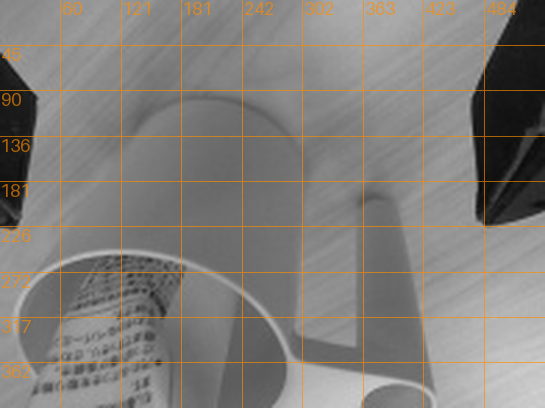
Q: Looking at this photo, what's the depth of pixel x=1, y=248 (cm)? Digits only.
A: 28.0
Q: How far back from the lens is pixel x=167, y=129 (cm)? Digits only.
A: 20.6
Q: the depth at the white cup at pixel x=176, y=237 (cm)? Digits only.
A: 15.0
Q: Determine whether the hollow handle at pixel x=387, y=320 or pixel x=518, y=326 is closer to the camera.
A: hollow handle at pixel x=387, y=320
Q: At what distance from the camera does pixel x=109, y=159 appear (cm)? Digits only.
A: 24.7
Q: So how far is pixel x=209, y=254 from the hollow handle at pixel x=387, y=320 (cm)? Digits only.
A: 6.3
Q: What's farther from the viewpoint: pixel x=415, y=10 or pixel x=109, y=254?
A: pixel x=415, y=10
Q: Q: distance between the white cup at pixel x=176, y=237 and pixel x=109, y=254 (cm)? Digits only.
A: 1.6
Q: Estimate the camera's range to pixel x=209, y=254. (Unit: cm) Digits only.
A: 14.9
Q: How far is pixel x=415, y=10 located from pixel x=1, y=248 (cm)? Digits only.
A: 20.6
